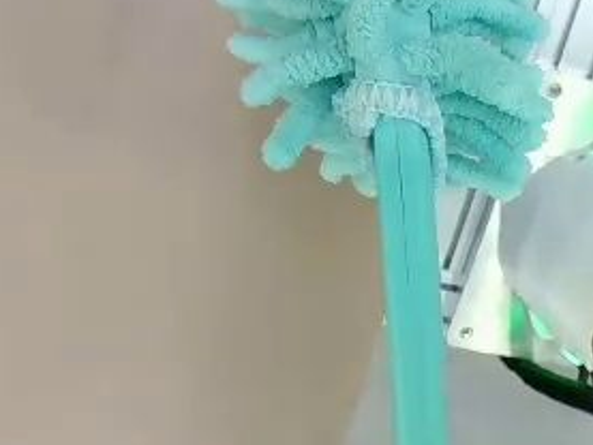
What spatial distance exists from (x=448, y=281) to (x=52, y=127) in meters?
0.34

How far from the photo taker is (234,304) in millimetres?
456

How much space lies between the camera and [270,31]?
0.15 metres

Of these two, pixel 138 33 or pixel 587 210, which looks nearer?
pixel 138 33

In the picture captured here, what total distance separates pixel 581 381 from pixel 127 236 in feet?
1.13

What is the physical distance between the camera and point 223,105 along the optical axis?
411mm

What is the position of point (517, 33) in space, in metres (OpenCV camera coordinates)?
(0.043, -0.039, 0.149)

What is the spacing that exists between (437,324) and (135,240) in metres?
0.33

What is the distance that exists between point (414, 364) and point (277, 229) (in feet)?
1.03

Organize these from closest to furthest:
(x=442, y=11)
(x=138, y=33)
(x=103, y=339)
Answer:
(x=442, y=11), (x=138, y=33), (x=103, y=339)

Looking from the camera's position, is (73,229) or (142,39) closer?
(142,39)

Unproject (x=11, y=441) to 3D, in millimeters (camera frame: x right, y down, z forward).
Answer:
(-195, 143, 487)

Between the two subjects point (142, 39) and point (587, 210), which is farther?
point (587, 210)

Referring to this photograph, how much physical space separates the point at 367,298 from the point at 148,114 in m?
0.17

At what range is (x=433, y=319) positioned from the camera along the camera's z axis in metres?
0.13

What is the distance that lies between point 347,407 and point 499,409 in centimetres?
114.0

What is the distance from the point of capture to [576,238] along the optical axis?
0.49 metres

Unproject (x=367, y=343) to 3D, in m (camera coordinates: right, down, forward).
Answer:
(0.043, 0.074, 0.471)

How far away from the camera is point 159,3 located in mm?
388

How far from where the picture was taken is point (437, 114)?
0.431 feet

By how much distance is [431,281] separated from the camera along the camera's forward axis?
0.13 meters

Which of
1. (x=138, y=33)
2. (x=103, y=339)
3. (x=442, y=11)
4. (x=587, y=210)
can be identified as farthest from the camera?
(x=587, y=210)

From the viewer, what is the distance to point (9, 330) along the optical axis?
1.496ft
